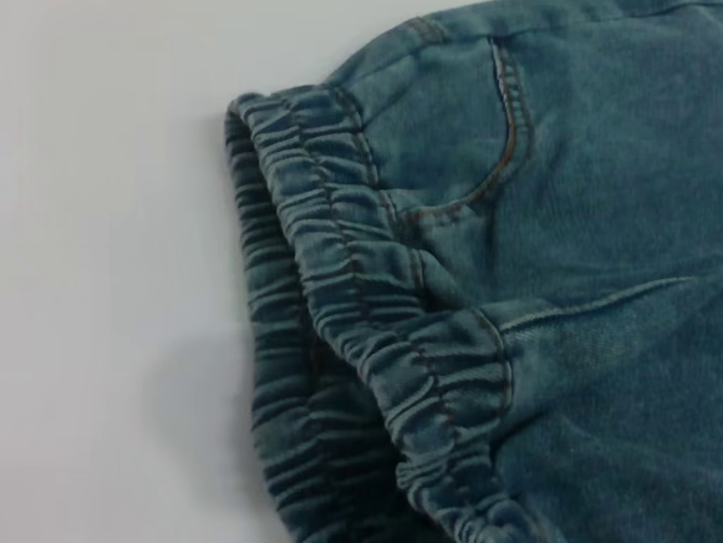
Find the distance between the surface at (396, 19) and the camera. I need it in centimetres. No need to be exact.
34 centimetres
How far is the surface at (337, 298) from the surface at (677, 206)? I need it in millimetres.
152 millimetres
